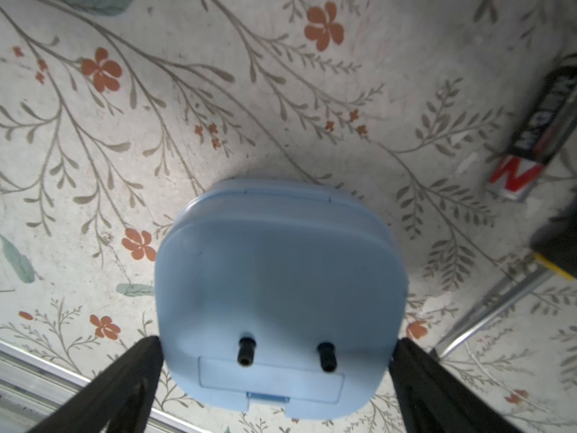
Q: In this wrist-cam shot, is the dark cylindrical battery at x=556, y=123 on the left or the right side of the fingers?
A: Right
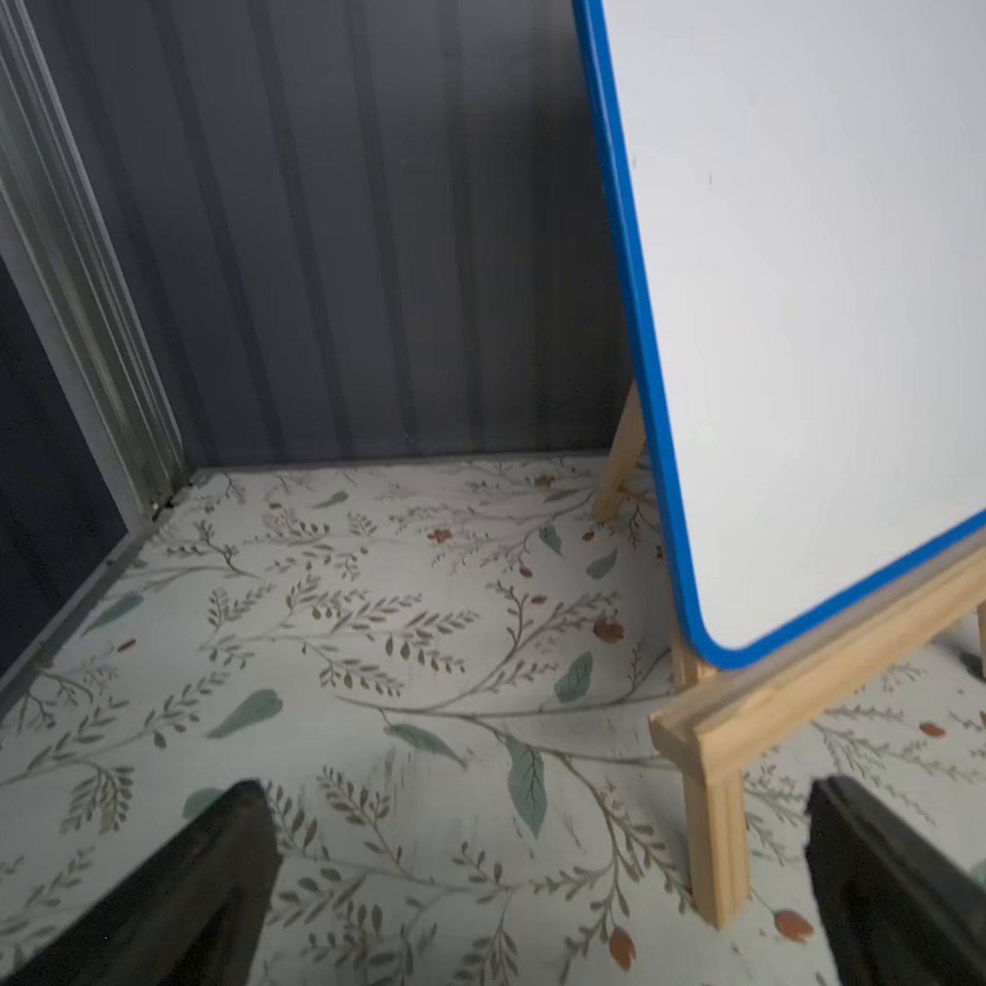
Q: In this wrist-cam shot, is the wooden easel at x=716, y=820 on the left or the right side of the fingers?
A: Right
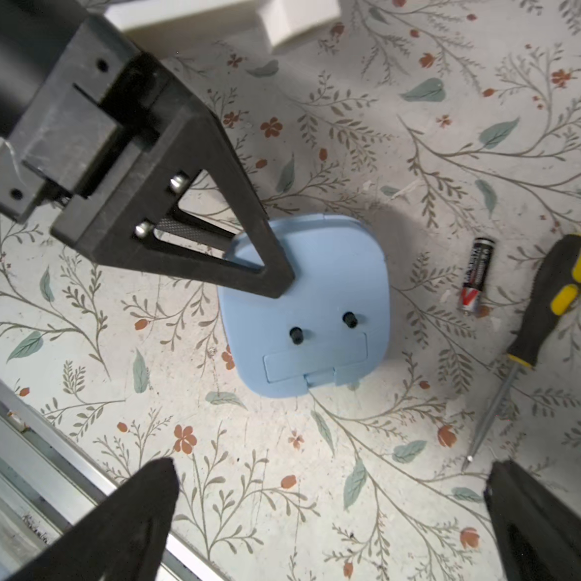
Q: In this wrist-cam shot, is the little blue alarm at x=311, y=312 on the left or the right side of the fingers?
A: Left
